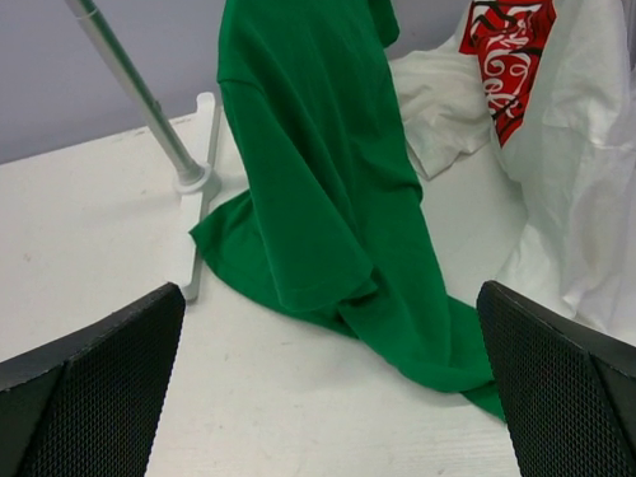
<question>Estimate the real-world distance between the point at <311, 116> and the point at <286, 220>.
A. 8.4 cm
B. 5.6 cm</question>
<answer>A. 8.4 cm</answer>
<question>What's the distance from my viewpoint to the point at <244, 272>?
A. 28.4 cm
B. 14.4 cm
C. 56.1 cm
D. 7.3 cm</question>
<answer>C. 56.1 cm</answer>
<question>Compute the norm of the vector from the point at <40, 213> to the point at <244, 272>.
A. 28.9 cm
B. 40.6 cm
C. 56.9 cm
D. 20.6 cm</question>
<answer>B. 40.6 cm</answer>
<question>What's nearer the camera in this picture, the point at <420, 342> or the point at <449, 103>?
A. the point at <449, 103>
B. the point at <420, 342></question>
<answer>B. the point at <420, 342></answer>
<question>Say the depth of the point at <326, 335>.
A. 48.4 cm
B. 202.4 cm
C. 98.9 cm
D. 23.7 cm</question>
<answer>A. 48.4 cm</answer>
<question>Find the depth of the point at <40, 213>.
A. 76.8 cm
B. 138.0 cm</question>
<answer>A. 76.8 cm</answer>
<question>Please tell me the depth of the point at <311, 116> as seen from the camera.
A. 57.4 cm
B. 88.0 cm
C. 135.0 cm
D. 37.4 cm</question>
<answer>D. 37.4 cm</answer>
